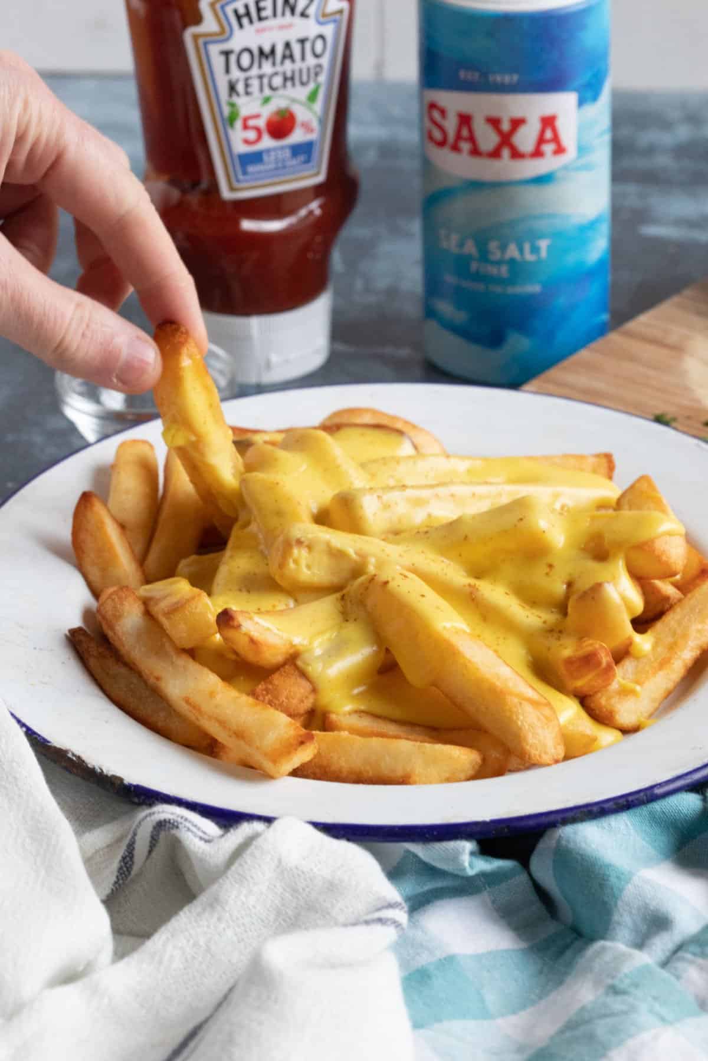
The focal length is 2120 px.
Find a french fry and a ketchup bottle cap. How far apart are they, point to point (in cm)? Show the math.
French fry: pixel (445, 504), depth ≈ 60.9 cm
Ketchup bottle cap: pixel (274, 340), depth ≈ 83.9 cm
Offset across the image ≈ 8.9 cm
Depth offset = 83.9 − 60.9 = 23.0 cm
Total distance = √(offset across the image² + depth offset²) = √(8.9² + 23.0²) = 24.7 cm
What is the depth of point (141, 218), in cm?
64.8
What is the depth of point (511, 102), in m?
0.754
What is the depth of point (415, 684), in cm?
55.4
